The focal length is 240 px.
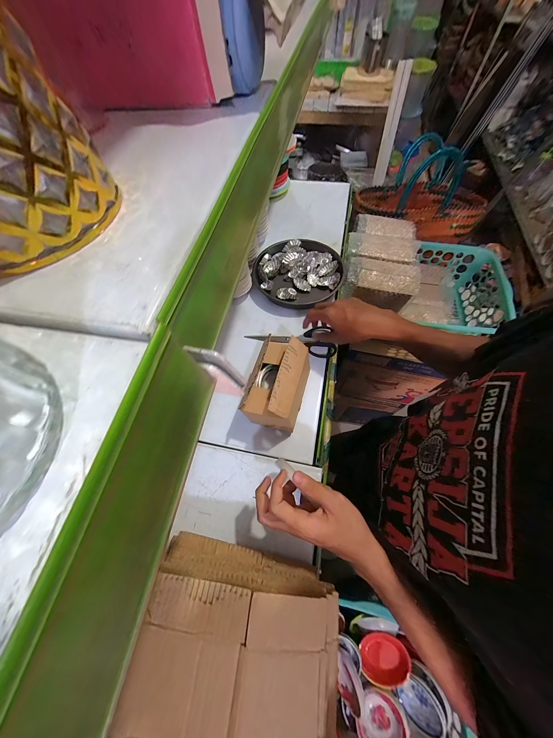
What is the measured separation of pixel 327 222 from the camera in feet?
2.390

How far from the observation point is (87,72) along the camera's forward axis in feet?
0.618

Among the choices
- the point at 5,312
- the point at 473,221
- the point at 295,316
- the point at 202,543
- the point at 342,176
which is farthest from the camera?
the point at 342,176

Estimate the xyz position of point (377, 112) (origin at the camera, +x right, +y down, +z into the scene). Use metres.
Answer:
(0.666, -1.694, 1.559)

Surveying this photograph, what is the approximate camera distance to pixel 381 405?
1.092 m

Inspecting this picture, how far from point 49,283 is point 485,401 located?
361mm

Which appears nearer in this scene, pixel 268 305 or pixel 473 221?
pixel 268 305

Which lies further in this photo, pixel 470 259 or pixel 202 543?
pixel 470 259

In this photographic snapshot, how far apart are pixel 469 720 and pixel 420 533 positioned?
17.8 centimetres

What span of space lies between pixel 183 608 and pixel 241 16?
0.509 metres

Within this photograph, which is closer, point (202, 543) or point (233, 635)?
point (233, 635)

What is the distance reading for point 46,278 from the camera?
4.53 inches

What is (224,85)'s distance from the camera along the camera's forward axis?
0.593 ft

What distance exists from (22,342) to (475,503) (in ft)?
1.112

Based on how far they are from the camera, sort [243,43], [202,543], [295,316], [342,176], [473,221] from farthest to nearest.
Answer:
[342,176], [473,221], [295,316], [202,543], [243,43]

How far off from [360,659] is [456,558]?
477 mm

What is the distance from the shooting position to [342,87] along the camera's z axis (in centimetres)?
152.1

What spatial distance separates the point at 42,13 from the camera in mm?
165

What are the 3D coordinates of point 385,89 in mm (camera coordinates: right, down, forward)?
(665, -1711, 1443)

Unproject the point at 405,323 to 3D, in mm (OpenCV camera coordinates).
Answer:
(210, -73, 382)

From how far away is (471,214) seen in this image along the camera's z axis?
27.76 inches

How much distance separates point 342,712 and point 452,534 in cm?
57.2

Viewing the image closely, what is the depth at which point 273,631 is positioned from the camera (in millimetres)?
241
